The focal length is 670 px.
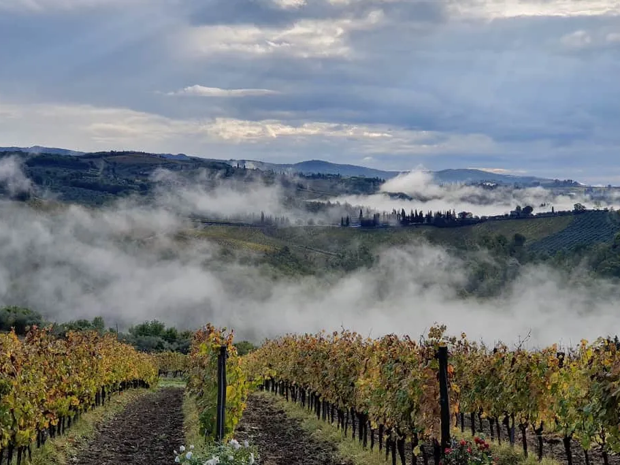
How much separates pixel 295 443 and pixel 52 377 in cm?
843

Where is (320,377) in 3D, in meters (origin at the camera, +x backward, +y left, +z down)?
(-26.48, -0.43, 5.73)

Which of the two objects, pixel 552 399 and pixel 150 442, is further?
pixel 150 442

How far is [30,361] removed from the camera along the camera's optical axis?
745 inches

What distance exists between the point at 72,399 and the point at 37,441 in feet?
9.23

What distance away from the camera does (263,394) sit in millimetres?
48454

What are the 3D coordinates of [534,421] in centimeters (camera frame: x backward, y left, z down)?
(-1920, -644, 543)

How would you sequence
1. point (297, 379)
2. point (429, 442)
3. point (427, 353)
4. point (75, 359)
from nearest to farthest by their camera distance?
1. point (427, 353)
2. point (429, 442)
3. point (75, 359)
4. point (297, 379)

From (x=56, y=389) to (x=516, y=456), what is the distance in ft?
48.1

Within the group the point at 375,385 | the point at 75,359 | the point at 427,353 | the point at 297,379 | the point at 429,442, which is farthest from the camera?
the point at 297,379

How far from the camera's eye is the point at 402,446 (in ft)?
55.6

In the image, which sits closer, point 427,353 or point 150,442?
point 427,353

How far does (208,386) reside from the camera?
21330 mm

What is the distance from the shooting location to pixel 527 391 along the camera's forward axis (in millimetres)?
19276

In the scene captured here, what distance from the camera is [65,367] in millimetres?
24894

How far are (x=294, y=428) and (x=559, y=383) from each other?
11362 mm

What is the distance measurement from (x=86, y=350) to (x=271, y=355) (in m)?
15.6

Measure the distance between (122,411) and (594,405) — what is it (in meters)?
30.5

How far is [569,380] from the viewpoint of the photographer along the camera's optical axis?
18.4 m

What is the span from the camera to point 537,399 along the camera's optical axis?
61.5ft

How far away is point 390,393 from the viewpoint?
17128 millimetres

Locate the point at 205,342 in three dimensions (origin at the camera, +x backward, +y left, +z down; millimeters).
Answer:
(-22801, 3559, 3729)

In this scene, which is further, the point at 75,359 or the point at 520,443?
the point at 75,359
